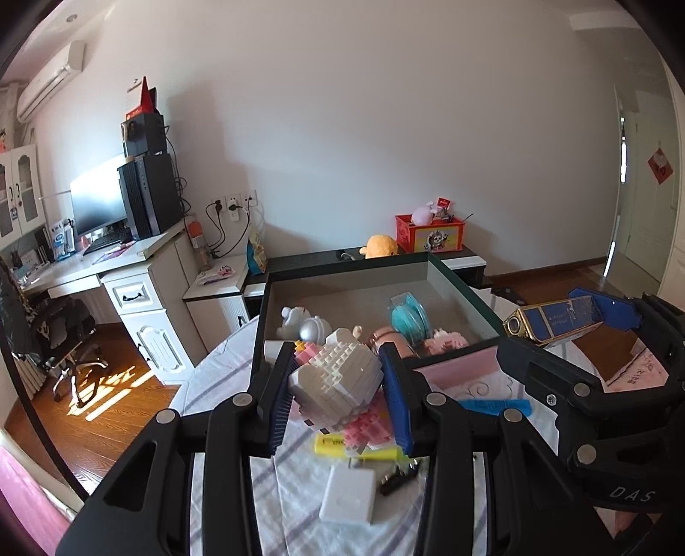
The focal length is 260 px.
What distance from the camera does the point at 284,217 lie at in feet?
4.41

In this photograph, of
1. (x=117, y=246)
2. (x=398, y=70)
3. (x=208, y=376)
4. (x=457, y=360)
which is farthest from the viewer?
(x=398, y=70)

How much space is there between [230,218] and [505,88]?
6.212 feet

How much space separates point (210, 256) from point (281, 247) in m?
0.40

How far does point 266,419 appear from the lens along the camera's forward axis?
2.83 inches

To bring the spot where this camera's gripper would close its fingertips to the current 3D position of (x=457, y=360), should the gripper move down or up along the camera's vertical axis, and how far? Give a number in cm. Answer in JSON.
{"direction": "down", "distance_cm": 4.5}

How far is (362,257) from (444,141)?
823mm

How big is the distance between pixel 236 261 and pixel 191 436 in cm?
131.3

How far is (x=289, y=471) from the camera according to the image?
7.45 inches

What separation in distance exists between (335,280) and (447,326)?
7.64 inches

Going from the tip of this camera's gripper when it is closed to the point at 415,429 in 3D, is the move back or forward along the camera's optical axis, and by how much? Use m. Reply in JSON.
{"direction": "back", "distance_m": 0.062}

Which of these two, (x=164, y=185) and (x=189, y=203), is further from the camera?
(x=189, y=203)

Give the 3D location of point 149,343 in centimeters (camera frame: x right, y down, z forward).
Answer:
(-86.5, 28.7, 97.3)

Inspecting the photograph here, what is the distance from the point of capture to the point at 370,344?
28.2 centimetres

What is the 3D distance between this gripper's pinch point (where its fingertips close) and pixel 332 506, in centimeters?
13.6

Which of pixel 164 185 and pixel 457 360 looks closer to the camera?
pixel 457 360

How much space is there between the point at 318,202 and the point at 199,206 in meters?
0.65

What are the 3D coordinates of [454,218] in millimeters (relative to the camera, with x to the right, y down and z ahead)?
(658, -350, 1333)

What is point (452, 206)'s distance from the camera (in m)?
1.42

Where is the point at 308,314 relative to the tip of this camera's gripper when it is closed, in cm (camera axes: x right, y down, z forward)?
(-3.5, 0.7, 19.8)

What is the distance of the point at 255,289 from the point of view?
3.728 ft

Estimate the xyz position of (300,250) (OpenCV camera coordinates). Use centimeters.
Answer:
(-19.6, -16.7, 143.7)

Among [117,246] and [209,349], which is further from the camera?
[209,349]

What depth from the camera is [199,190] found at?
3.968 feet

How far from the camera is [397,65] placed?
40.32 inches

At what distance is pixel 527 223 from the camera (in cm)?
151.9

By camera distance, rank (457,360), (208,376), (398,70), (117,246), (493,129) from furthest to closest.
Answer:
(493,129)
(398,70)
(117,246)
(208,376)
(457,360)
